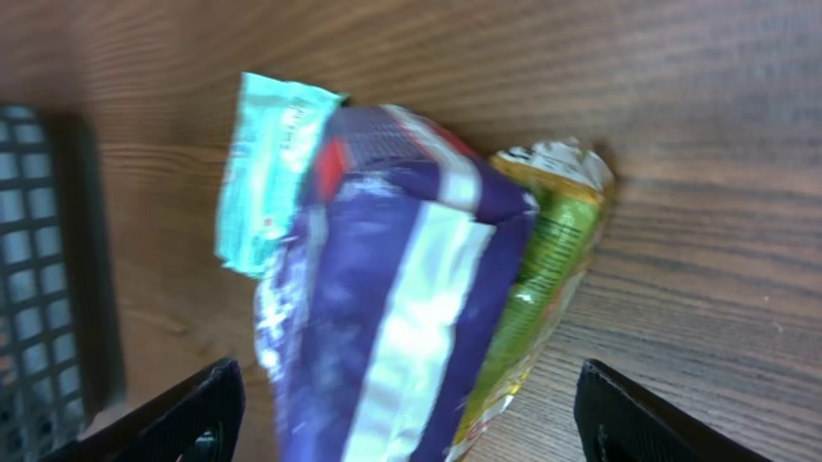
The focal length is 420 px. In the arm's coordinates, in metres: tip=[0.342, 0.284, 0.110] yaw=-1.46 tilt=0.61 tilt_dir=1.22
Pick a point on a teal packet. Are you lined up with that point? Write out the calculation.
Teal packet: pixel (287, 109)
Where the gripper would land, going straight down: (440, 353)
Gap right in the image: about -0.140 m
Gap up in the image: about 0.076 m
Image right, in the arm's axes = (cos(yaw), sin(yaw)) = (cos(-1.46), sin(-1.46)) = (0.111, -0.994)
Image up, in the arm's axes = (-sin(yaw), cos(yaw)) = (0.994, 0.111)
Move = gap right * image right + gap up * image up = -0.140 * (0.111, -0.994) + 0.076 * (0.994, 0.111) = (0.060, 0.148) m
Goal = tip + move = (0.342, 0.284) + (0.060, 0.148) = (0.402, 0.432) m
Distance to move = sqrt(0.060^2 + 0.148^2) = 0.160 m
Lined up (within 0.02 m)? 0.160 >= 0.02, so no
